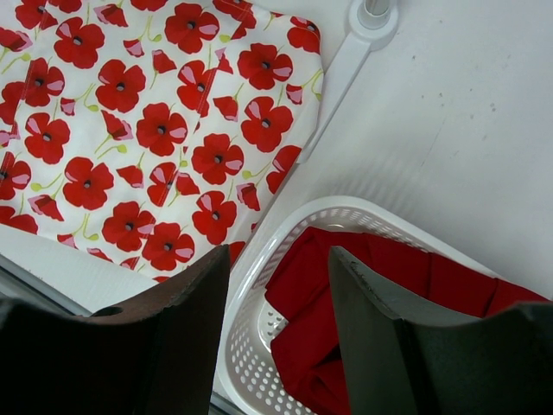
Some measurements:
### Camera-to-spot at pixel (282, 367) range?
371 mm

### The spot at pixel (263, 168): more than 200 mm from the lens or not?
yes

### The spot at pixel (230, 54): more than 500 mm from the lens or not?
no

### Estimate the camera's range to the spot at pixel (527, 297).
296 mm

